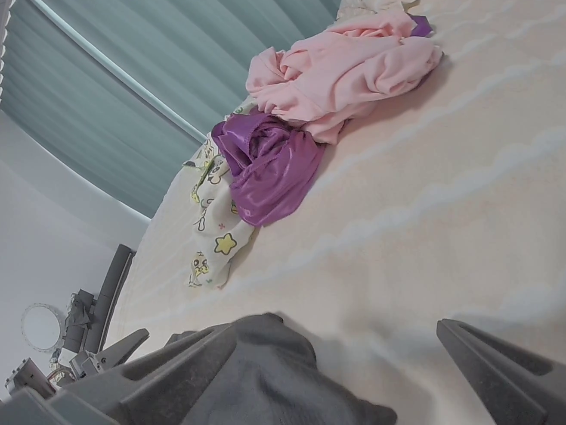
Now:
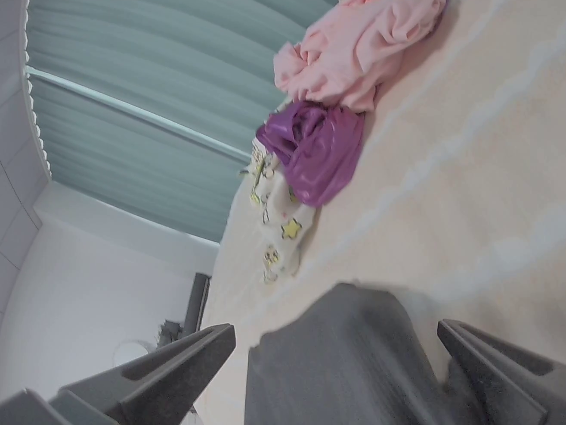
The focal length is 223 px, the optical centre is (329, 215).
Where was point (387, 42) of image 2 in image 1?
[368, 89]
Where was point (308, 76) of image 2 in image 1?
[280, 93]
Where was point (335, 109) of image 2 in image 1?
[298, 133]
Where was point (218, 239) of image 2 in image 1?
[149, 216]
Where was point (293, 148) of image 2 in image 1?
[246, 161]
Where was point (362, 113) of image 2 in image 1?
[323, 144]
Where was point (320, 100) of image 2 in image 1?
[285, 119]
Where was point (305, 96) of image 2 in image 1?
[271, 111]
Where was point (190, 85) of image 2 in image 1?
[166, 47]
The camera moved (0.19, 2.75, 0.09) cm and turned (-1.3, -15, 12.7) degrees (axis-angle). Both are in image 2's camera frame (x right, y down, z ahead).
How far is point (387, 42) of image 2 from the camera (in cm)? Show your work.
In image 1: (368, 89)
Lens distortion: too large to triangulate
Depth ≈ 16.1 cm
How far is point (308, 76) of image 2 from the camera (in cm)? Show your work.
In image 1: (280, 93)
Lens distortion: too large to triangulate
Depth ≈ 22.7 cm
